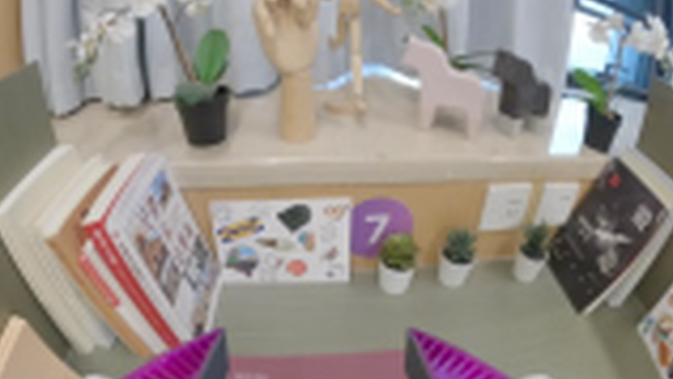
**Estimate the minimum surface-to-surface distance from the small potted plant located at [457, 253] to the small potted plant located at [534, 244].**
8.7cm.

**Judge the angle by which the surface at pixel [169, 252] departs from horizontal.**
78 degrees.

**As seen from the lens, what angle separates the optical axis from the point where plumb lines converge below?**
58 degrees.

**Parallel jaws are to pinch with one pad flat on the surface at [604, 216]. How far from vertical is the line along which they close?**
62 degrees.

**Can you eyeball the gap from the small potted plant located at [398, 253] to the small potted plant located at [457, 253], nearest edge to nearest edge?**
4.4cm.

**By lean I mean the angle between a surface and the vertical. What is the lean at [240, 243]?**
9 degrees.

